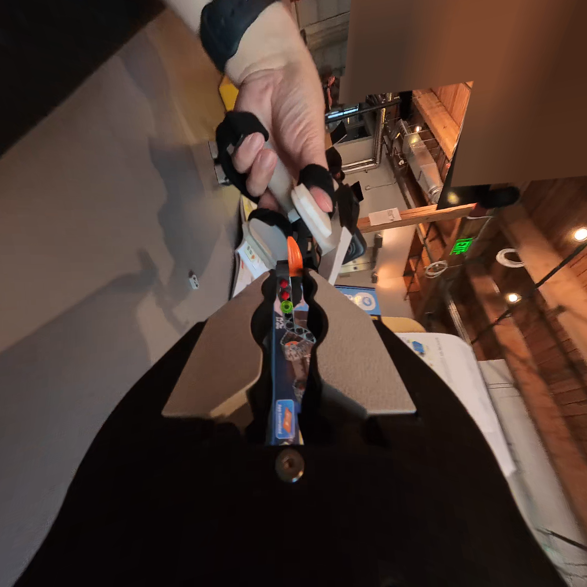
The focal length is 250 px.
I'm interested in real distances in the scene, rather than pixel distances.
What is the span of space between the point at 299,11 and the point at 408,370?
7.546m

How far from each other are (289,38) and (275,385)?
404mm

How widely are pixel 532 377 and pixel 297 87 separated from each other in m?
5.106

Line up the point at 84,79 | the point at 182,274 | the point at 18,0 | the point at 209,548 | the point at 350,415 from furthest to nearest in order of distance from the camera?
the point at 182,274 → the point at 84,79 → the point at 18,0 → the point at 350,415 → the point at 209,548

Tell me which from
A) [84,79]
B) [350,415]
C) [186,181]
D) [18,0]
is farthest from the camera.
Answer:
[186,181]

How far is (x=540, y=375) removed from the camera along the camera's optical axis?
3601mm

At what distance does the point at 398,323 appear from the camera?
23.65 inches

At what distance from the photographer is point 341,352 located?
0.082m

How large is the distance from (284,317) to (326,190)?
0.328ft

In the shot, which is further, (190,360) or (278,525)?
(190,360)

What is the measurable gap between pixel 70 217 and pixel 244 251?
9.80 inches

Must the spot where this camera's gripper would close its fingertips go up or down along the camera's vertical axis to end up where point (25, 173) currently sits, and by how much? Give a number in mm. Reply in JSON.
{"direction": "up", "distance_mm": 46}

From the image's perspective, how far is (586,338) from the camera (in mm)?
2582

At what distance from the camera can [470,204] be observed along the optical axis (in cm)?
371.6

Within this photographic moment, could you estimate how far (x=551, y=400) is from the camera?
3.418 meters

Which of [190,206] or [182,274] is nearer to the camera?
[182,274]

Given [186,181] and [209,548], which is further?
[186,181]

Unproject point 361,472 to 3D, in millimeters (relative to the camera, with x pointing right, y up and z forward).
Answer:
(14, -36, 49)

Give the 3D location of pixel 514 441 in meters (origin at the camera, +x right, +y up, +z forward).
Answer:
(3.094, -2.071, 3.450)

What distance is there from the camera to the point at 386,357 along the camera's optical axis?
79 mm

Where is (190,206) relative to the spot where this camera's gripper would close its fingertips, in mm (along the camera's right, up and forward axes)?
(-110, 81, 114)

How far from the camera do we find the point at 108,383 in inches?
5.88

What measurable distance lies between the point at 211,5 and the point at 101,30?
74 millimetres

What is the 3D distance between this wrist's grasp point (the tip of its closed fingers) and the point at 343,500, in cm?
12.0

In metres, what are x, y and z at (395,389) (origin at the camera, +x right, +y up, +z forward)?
(0.029, -0.027, 0.069)

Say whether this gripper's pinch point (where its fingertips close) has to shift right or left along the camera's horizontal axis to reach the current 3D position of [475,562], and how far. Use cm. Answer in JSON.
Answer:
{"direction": "right", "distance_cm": 3.0}

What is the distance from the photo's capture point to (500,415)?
3662 mm
